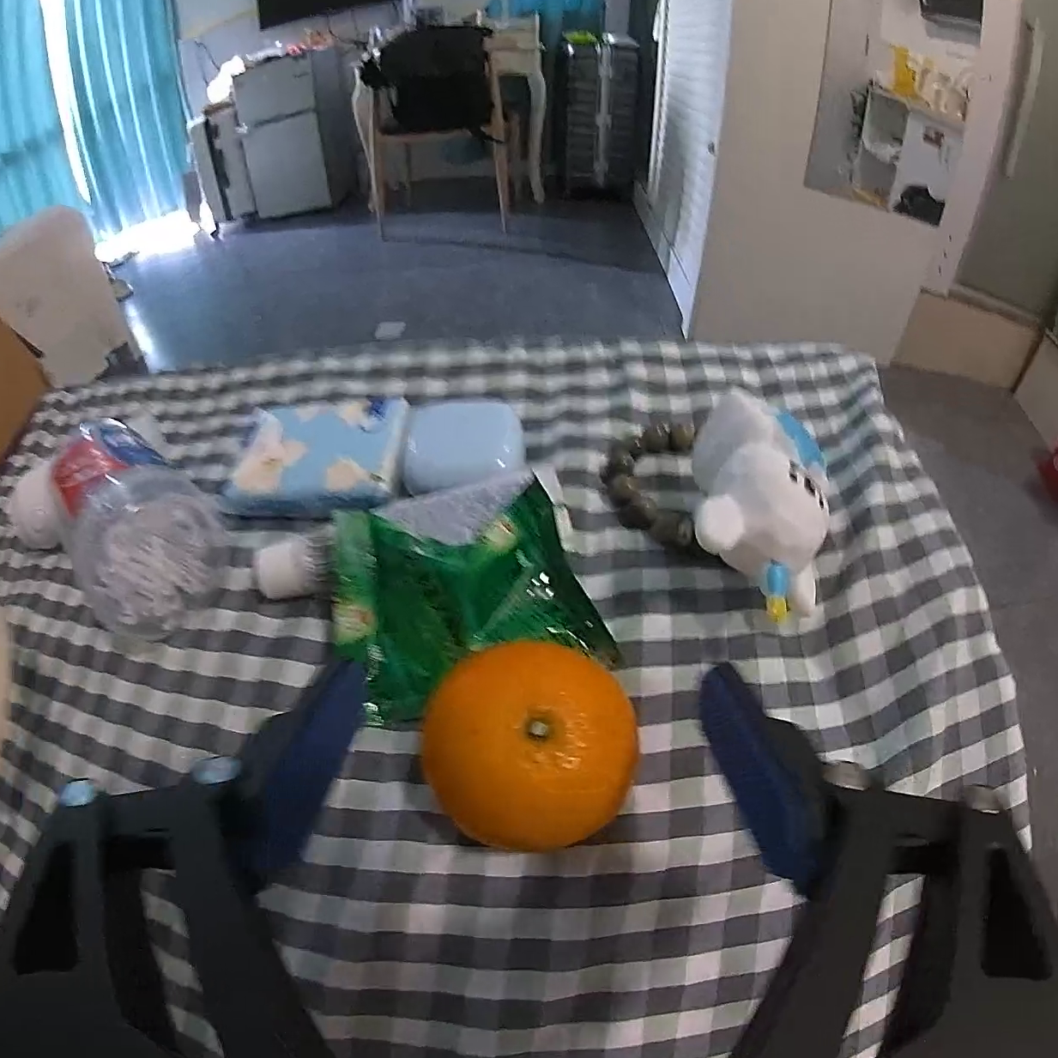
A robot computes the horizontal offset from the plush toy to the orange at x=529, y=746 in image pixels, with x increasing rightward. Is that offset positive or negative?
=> negative
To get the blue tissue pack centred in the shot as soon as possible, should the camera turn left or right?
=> left
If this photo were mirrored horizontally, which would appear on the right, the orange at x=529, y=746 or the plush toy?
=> the orange
